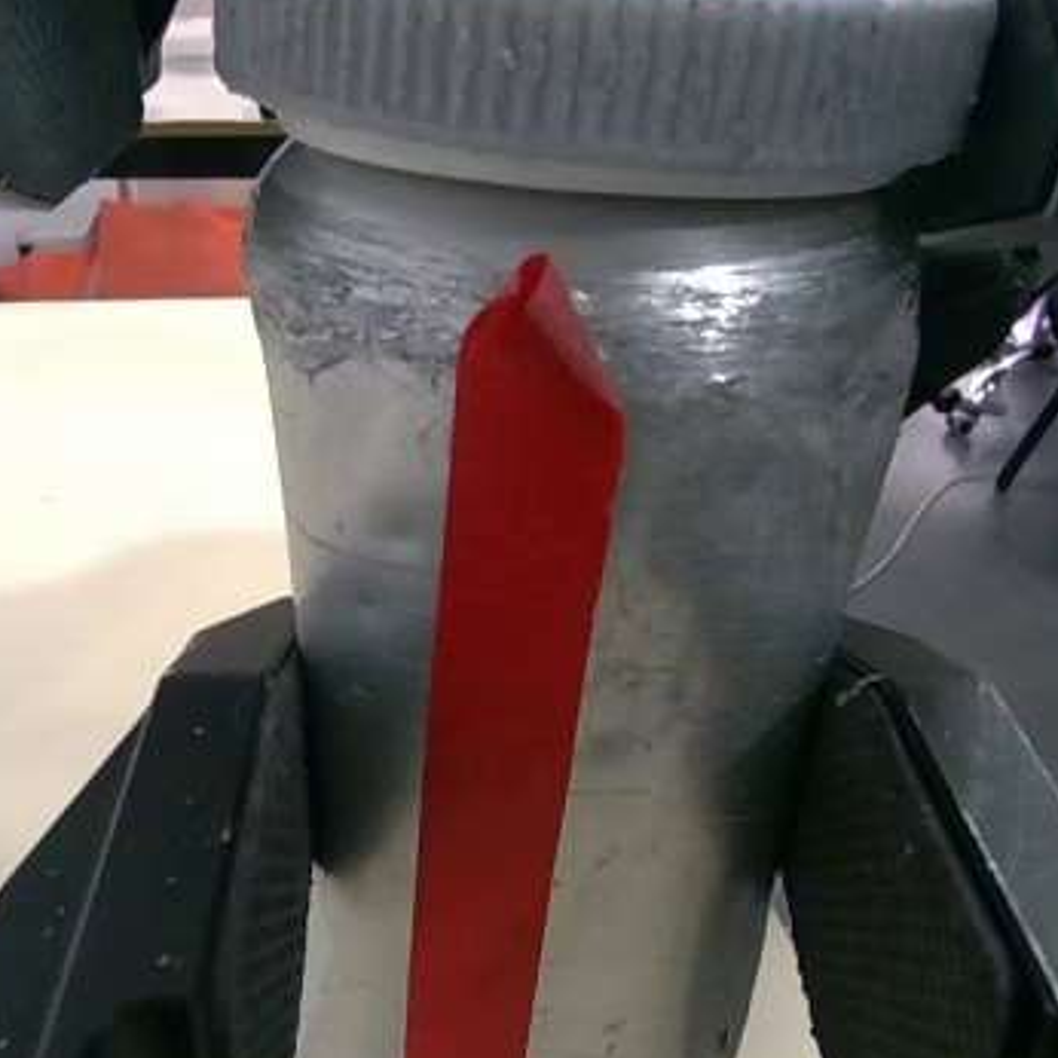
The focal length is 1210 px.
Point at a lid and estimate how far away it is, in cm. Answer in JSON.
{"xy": [567, 56], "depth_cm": 5.9}
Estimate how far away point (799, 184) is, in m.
0.063
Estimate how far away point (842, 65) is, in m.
0.060
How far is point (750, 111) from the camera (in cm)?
6.0
